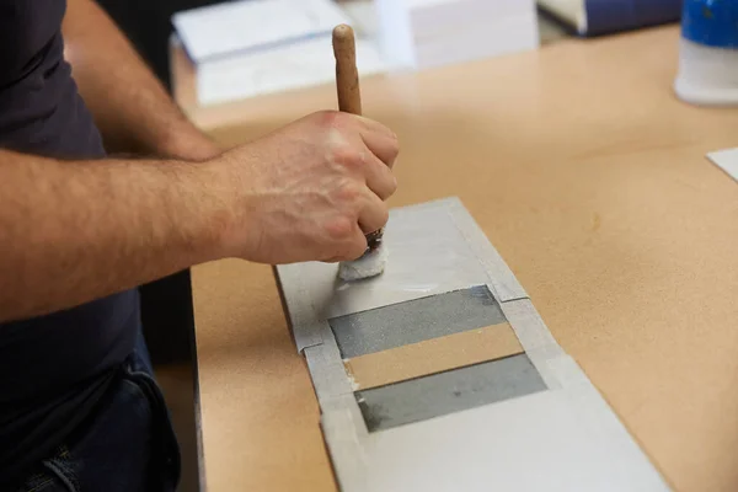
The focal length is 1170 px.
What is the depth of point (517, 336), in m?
0.715
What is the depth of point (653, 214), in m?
0.813
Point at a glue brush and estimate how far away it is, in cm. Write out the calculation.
Position in the image: (353, 107)
Edges: (343, 23), (368, 277)
Apparent size = sqrt((368 - 343)**2 + (277 - 23)**2) = 255 px
Actual size ~ 16.5 cm
Depth = focal length * actual size / apparent size = 1170 * 16.5 / 255 = 75.7 cm
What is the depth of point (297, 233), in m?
0.732
